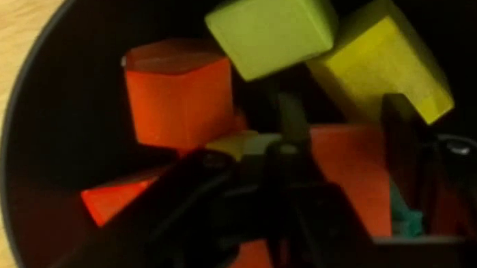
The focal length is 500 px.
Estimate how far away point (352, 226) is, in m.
0.09
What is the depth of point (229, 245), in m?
0.12
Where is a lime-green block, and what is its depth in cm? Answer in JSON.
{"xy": [271, 26], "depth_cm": 16.1}
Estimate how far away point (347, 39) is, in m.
0.17
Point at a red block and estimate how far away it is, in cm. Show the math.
Pixel: (177, 68)
Endpoints: (129, 98), (231, 89)
Apparent size = sqrt((231 - 129)**2 + (98 - 89)**2) = 102 px
Actual size ~ 3.5 cm
Depth = focal length * actual size / apparent size = 500 * 3.5 / 102 = 17.2 cm
